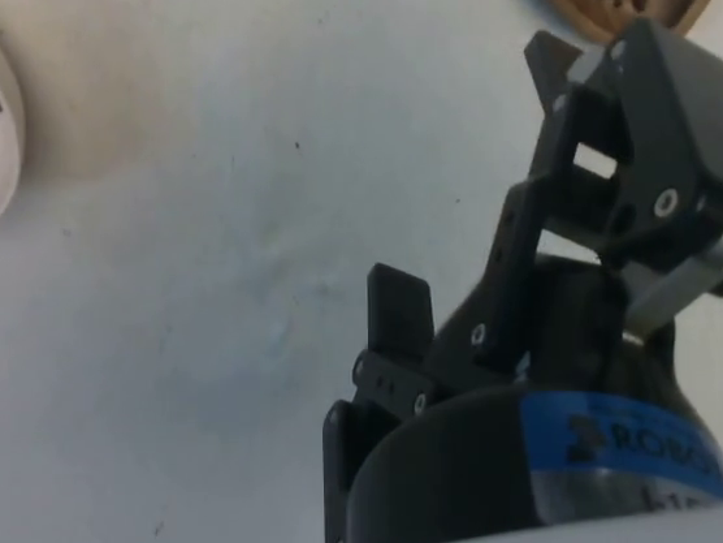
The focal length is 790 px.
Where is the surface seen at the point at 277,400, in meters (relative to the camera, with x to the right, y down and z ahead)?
(-0.050, 0.077, 0.472)

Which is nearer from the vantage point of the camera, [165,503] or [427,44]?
[427,44]

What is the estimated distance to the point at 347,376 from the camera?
461 millimetres

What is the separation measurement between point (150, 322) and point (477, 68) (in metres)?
0.221

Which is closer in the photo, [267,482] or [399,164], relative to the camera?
[399,164]

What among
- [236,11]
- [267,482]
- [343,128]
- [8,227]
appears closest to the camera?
[236,11]

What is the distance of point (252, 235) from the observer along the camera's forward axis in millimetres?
400

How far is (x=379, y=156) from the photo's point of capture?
37.5cm

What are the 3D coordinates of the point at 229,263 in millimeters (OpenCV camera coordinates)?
(-69, -4, 411)

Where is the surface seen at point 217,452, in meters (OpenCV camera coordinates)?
(-0.091, 0.114, 0.499)

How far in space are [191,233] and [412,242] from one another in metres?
0.112

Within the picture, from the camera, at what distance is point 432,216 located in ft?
1.296

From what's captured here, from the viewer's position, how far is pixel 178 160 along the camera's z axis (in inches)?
14.75

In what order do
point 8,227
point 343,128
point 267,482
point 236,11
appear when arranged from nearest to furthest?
1. point 236,11
2. point 343,128
3. point 8,227
4. point 267,482

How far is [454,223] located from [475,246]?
0.019m

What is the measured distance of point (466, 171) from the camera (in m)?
0.380

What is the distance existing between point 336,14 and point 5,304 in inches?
9.28

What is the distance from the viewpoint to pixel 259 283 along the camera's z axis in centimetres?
41.9

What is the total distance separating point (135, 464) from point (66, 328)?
0.115m

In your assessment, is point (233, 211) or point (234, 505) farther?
point (234, 505)

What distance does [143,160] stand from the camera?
1.230ft

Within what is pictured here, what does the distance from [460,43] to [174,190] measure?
152 millimetres

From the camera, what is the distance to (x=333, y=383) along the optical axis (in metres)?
0.464
